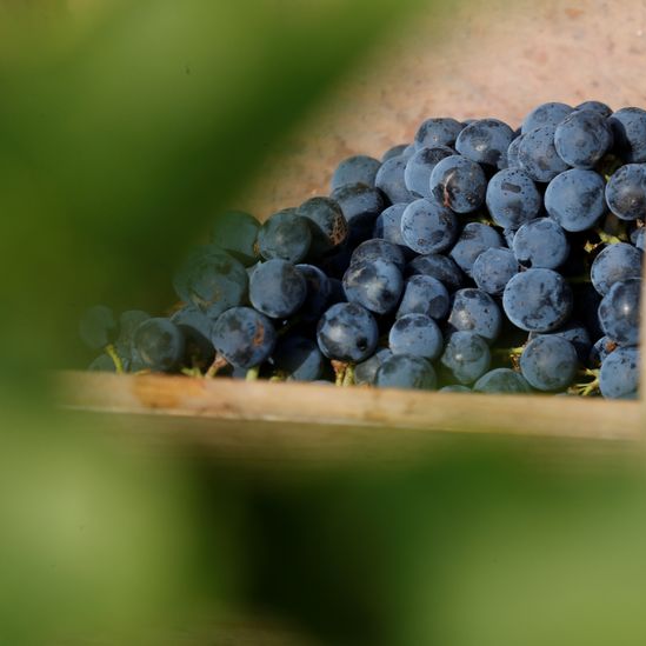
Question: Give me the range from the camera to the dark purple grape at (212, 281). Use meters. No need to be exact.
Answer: 0.29 meters

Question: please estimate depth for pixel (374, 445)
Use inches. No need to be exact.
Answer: 8 inches

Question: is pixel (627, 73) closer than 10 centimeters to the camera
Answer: no

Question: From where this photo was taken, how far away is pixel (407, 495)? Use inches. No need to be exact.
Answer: 7 inches

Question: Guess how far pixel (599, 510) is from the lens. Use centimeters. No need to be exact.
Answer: 19 centimeters

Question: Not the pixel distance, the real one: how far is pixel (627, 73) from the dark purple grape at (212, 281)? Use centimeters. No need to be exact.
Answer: 13 centimeters

